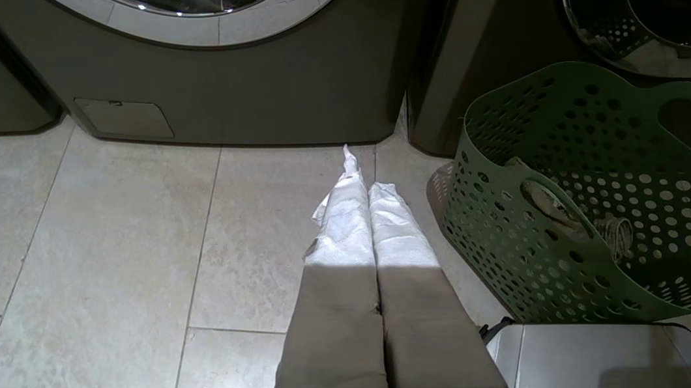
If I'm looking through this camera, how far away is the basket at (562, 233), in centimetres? 51.8cm
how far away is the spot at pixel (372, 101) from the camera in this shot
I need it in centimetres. 79.9cm
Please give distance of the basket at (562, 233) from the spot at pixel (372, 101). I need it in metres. 0.412m
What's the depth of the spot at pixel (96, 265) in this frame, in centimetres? 77.1cm
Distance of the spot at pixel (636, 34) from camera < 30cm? no
